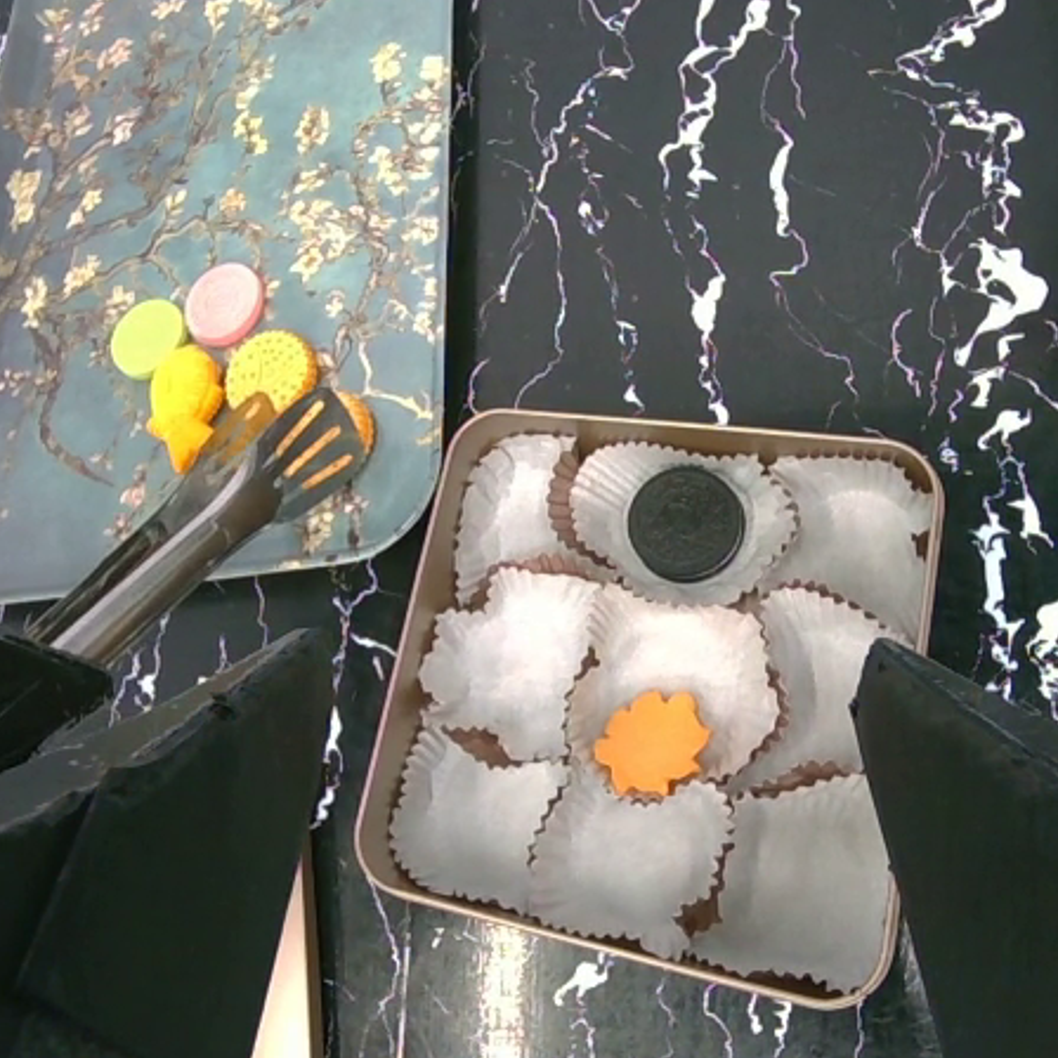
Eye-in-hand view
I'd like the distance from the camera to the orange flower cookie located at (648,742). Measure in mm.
342
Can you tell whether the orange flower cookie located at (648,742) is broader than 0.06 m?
nope
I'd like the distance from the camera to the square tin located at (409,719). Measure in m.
0.357
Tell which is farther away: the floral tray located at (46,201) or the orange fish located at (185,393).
floral tray
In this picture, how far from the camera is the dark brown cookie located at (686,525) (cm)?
36.9
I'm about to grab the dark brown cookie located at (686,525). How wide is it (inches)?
1.9
